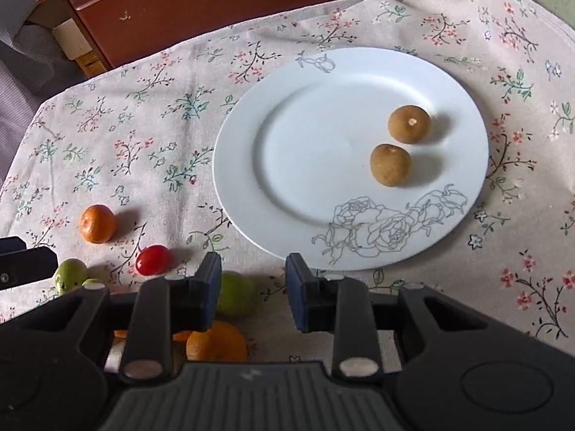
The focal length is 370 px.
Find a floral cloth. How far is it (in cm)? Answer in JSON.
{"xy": [549, 254], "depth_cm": 16.7}
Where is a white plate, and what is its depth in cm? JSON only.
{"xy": [294, 183], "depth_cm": 26.1}
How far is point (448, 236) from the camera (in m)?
0.199
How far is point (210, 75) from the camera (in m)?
0.378
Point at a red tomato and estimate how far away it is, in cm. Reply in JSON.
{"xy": [155, 258], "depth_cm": 25.0}
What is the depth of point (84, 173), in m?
0.355
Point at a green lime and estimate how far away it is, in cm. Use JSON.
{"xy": [237, 300], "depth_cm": 20.3}
